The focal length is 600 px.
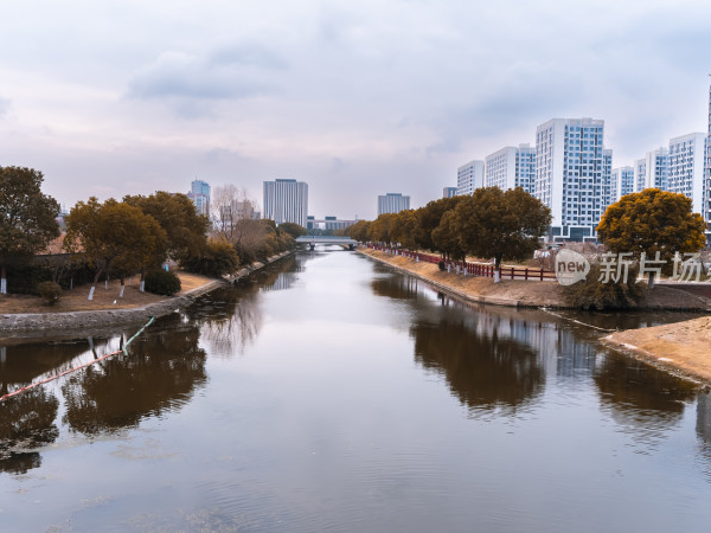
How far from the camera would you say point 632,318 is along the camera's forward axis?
34631 mm

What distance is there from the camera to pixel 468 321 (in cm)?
3369

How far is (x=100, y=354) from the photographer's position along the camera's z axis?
22.9 metres

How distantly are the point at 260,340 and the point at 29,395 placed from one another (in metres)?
10.6

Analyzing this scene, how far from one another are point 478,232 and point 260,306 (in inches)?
671

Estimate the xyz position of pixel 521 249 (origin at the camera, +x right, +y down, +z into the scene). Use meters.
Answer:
(12.16, -1.26, 44.12)

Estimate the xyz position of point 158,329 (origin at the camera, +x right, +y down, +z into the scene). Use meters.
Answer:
(-9.61, 3.09, 29.07)

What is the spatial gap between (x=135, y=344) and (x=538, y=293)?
26.4 m

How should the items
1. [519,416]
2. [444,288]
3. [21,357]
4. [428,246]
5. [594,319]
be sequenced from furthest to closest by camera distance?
[428,246], [444,288], [594,319], [21,357], [519,416]

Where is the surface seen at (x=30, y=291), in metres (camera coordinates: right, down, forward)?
(-17.13, 1.34, 31.31)

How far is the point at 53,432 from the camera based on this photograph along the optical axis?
13.6 m

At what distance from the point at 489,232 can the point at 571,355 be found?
21.2 m

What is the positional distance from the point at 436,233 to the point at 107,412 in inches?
1718

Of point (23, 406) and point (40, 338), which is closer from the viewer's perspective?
point (23, 406)

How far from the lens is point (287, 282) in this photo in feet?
197

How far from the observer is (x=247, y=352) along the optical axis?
2347cm

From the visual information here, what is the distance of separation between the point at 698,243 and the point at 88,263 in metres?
36.2

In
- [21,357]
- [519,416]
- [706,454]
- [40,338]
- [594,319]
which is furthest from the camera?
[594,319]

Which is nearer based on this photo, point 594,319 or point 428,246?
point 594,319

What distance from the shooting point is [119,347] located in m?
24.4

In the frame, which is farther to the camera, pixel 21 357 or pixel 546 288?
pixel 546 288

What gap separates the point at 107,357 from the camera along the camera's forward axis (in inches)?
882

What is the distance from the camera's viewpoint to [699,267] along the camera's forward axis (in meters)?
40.9
